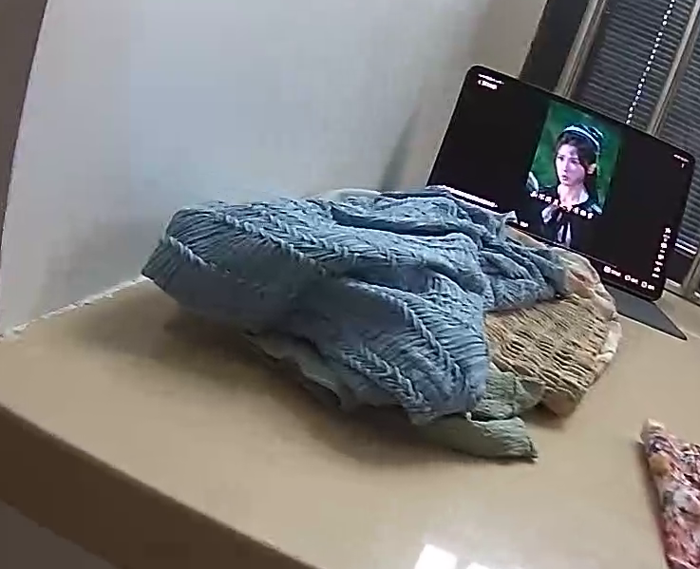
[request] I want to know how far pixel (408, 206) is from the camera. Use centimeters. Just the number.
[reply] 46.6
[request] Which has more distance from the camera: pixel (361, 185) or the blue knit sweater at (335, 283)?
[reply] pixel (361, 185)
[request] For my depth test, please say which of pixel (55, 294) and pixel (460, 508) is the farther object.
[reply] pixel (55, 294)
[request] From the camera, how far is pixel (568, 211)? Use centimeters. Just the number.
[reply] 75.5
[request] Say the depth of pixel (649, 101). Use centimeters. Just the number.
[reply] 89.1
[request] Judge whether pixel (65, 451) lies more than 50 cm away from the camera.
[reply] no
